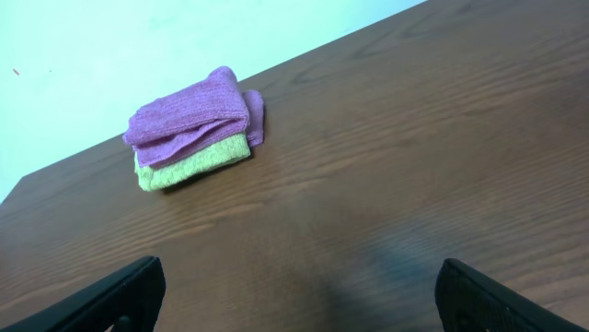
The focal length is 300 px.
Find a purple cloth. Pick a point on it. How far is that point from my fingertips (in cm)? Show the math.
Where the fingertips would meet: at (294, 272), depth: about 9.5 cm
Purple cloth: at (193, 118), depth: about 35.4 cm
Forward = object depth - fingertip depth = 35.4 - 9.5 = 25.9 cm
Right of the fingertips: about -12.2 cm
Down from the fingertips: about -9.1 cm
Total distance = sqrt(forward^2 + right^2 + down^2) = sqrt(25.9^2 + (-12.2)^2 + (-9.1)^2) = 30.0 cm
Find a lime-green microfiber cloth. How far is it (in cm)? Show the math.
Pixel: (227, 151)
Edge pixels: (137, 173), (249, 151)
Apparent span = sqrt((249 - 137)^2 + (173 - 151)^2) = 114 px
True span: about 14.1 cm
Distance from the camera = focal length * true span / apparent span = 300 * 14.1 / 114 = 37.1 cm
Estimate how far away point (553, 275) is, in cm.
19.4
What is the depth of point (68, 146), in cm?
61.5
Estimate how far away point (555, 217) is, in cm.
21.9
